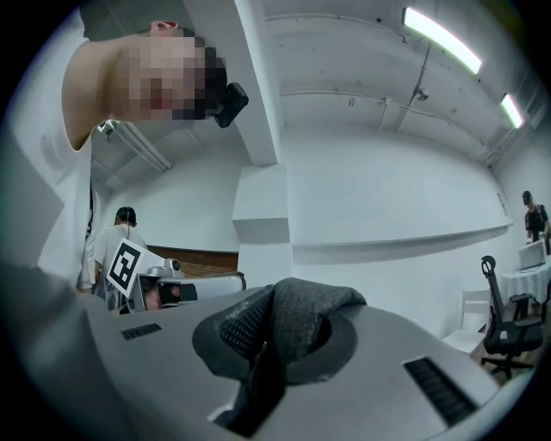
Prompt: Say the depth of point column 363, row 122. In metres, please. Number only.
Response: 1.42

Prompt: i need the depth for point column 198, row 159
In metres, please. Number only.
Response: 1.75

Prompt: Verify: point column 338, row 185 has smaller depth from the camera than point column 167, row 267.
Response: no

